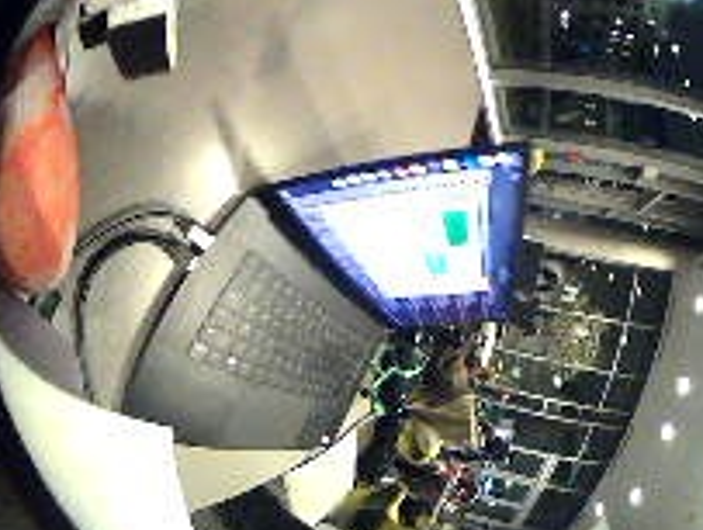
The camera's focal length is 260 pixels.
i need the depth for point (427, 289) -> 0.34m
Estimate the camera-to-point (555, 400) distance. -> 3.47m
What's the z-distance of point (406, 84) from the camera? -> 0.36m
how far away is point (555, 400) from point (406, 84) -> 5.45m
